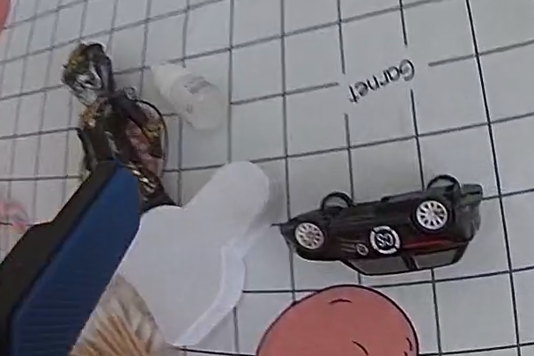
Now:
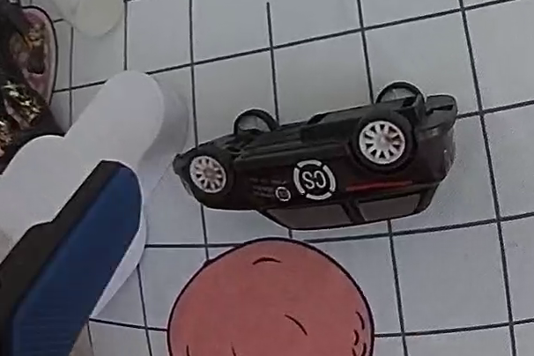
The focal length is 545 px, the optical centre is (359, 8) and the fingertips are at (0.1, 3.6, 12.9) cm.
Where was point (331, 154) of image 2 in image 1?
[397, 222]
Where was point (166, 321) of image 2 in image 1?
[256, 349]
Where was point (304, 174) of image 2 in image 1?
[378, 235]
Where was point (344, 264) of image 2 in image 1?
[399, 303]
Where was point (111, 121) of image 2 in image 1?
[227, 198]
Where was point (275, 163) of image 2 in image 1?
[357, 228]
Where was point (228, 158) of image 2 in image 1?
[324, 224]
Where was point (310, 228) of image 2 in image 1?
[378, 274]
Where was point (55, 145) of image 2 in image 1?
[176, 214]
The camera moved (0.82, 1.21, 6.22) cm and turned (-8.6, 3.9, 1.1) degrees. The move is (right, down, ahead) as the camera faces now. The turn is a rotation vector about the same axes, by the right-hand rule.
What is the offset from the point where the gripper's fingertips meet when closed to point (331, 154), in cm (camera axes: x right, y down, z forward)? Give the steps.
Match in image 1: (397, 222)
Lens distortion: too large to triangulate
Estimated depth ≈ 11.0 cm
Right of the camera = (x − centre x) × depth ÷ focal length = (331 − 359) × 11.0 ÷ 545 = -0.6 cm
Down from the camera = (y − centre y) × depth ÷ focal length = (154 − 8) × 11.0 ÷ 545 = 2.9 cm
From the fingertips = (right, down, depth) − fingertips = (-0.6, 2.9, 11.0) − (0.1, 3.6, 12.9) = (-0.7, -0.7, -1.9) cm
Would closing now pinch that exact spot? maybe
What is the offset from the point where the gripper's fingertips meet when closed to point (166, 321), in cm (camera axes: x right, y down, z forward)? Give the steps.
Match in image 1: (256, 349)
Lens distortion: too large to triangulate
Estimated depth ≈ 14.9 cm
Right of the camera ≈ -6.3 cm
Down from the camera ≈ 10.2 cm
From the fingertips = (right, down, depth) − fingertips = (-6.3, 10.2, 14.9) − (0.1, 3.6, 12.9) = (-6.4, 6.6, 2.0) cm
Would closing now pinch that exact spot? no
